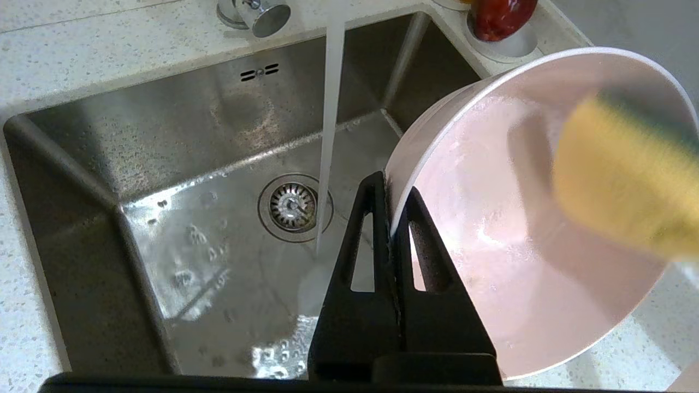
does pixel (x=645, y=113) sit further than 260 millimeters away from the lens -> No.
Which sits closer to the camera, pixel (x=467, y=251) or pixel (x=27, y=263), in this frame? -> Pixel (x=467, y=251).
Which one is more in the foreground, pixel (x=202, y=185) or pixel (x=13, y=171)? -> Pixel (x=13, y=171).
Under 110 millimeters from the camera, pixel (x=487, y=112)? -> No.
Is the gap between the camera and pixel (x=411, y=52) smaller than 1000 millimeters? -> Yes.
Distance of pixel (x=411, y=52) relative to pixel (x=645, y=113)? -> Roughly 444 millimeters.
